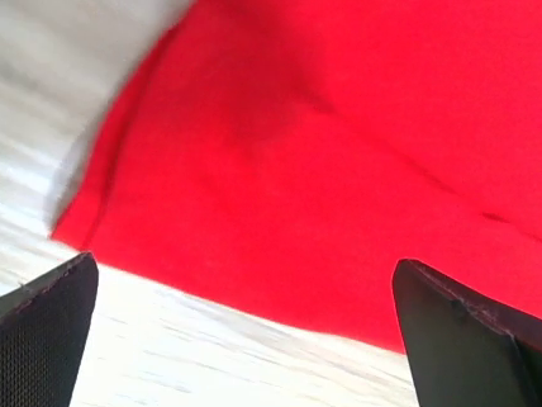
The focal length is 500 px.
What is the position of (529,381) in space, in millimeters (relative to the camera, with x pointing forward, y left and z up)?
(78, -41, -28)

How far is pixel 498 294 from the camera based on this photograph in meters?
0.324

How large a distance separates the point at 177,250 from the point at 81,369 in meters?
0.080

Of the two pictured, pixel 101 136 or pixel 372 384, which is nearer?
pixel 101 136

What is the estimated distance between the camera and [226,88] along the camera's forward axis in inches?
7.88

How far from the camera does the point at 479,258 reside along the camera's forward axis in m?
0.300

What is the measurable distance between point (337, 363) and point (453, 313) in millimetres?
211

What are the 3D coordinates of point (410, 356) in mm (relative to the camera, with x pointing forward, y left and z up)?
(135, -38, -42)

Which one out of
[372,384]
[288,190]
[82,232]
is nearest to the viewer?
[82,232]

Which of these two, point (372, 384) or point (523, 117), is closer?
point (523, 117)

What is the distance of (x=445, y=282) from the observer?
0.390 feet

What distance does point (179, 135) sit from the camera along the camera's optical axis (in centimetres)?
20.1

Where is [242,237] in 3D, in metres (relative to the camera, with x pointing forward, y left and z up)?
(0.234, 0.014, -0.016)

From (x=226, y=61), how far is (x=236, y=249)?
88 mm

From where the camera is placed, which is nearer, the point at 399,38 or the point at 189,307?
the point at 399,38

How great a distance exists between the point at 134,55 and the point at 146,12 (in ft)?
0.053

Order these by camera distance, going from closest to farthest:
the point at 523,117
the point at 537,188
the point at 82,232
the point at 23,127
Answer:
1. the point at 23,127
2. the point at 82,232
3. the point at 523,117
4. the point at 537,188

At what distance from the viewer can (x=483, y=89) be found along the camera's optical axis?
0.245 metres

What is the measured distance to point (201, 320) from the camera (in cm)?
25.2

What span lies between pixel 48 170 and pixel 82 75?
0.040 meters

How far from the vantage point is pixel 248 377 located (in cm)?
28.2

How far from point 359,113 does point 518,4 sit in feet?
0.295

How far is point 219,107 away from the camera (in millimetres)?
202
